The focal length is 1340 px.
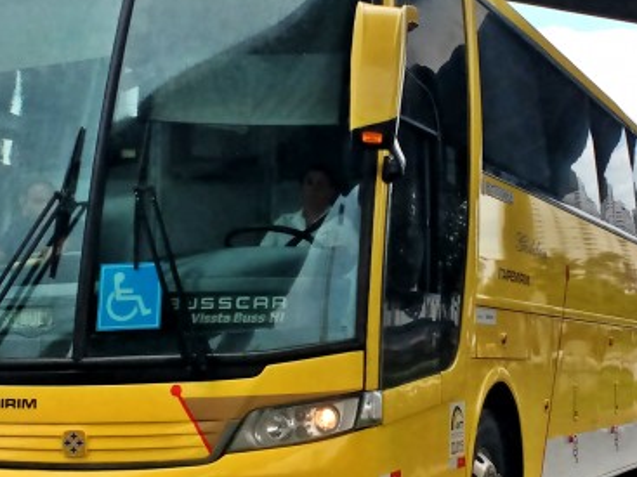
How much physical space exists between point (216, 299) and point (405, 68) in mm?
1477

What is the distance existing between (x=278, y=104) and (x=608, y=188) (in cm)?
587

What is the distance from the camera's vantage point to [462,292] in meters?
6.99

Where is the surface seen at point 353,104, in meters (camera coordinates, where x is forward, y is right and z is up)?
(5.43, 0.14, 0.54)

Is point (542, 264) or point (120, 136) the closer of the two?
point (120, 136)

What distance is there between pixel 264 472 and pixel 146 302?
855 millimetres

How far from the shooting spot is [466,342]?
6990 mm

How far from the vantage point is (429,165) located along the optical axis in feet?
21.6

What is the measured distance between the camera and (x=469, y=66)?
24.2 ft

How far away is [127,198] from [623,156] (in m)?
7.29

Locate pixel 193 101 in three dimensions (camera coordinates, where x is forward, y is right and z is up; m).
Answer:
(5.97, -0.56, 0.61)

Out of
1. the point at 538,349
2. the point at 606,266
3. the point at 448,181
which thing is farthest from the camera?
the point at 606,266

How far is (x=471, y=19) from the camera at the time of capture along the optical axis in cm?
752

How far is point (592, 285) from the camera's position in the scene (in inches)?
403

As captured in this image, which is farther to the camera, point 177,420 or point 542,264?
point 542,264

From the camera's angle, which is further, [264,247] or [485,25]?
[485,25]

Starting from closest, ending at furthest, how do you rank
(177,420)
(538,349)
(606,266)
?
(177,420) → (538,349) → (606,266)

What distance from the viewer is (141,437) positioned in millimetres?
5499

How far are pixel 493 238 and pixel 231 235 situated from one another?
241cm

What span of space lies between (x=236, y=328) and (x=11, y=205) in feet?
4.00

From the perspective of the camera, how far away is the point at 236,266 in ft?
18.5

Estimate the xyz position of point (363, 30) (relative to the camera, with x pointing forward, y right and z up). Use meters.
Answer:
(5.44, 0.18, 0.84)

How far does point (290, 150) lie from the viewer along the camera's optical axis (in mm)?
5879
